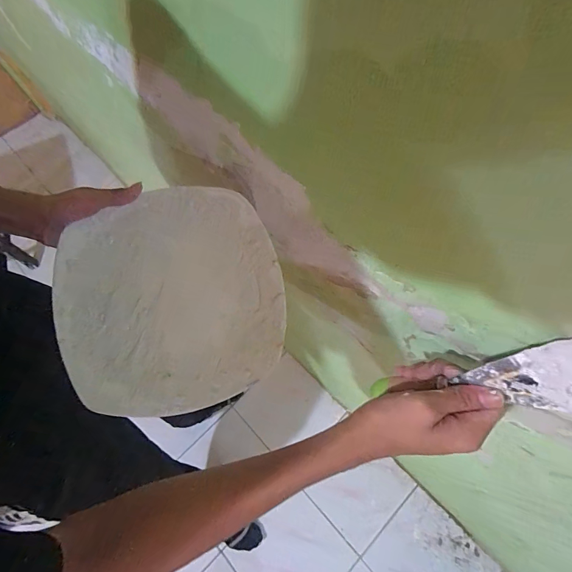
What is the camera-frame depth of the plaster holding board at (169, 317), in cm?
37.0
